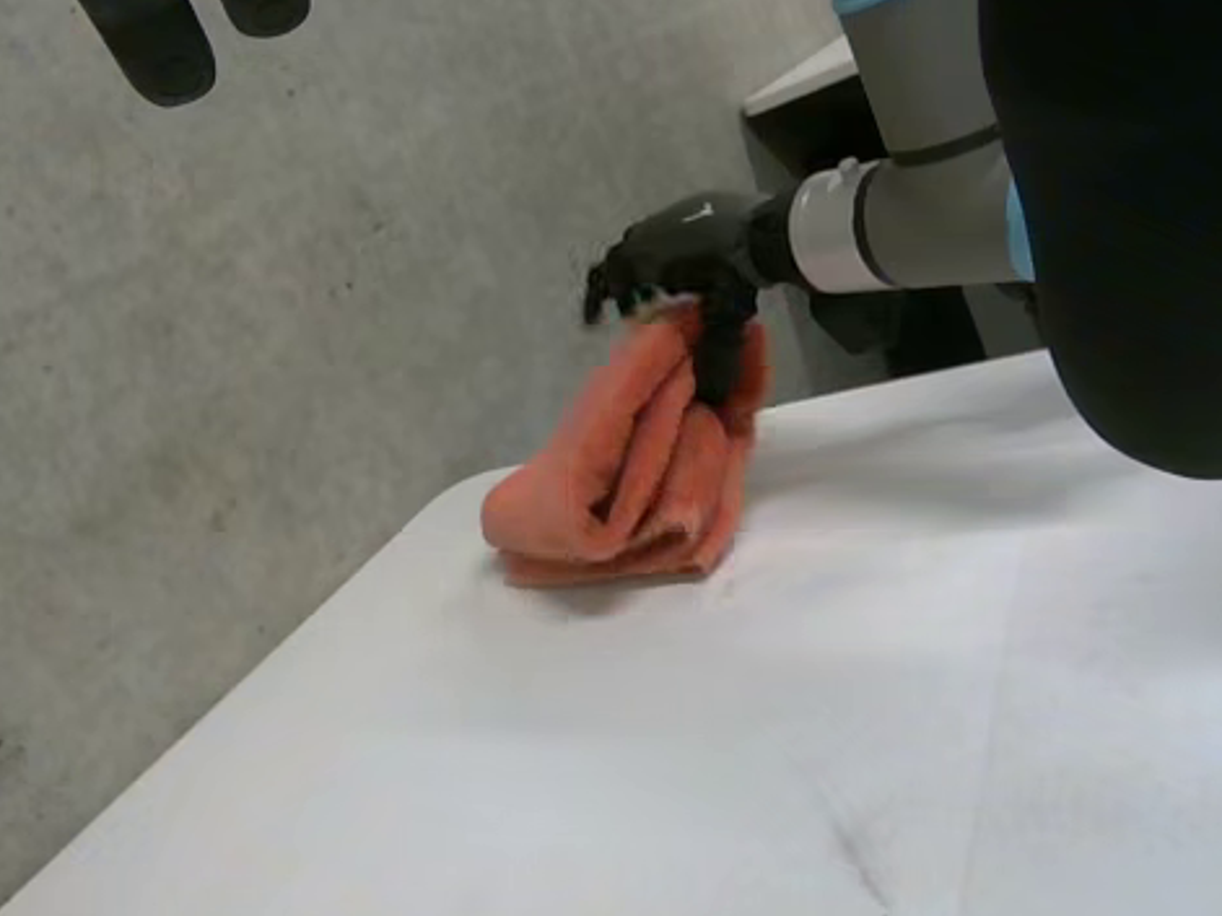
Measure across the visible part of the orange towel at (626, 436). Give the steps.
Actual span ≈ 16.3 cm
Opposite edges: (598, 580), (649, 323)
Span in pixels = √((649 − 598)² + (580 − 323)²) = 262 px
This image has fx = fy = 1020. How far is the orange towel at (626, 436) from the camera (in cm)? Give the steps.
Distance from the camera = focal length × actual span / span in pixels = 1020 × 16.3 / 262 = 63.5 cm
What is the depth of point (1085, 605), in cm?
41.7
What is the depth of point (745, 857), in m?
0.371
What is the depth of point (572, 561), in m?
0.638
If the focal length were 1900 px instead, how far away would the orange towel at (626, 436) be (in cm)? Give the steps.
Distance from the camera = focal length × actual span / span in pixels = 1900 × 16.3 / 262 = 118.2 cm
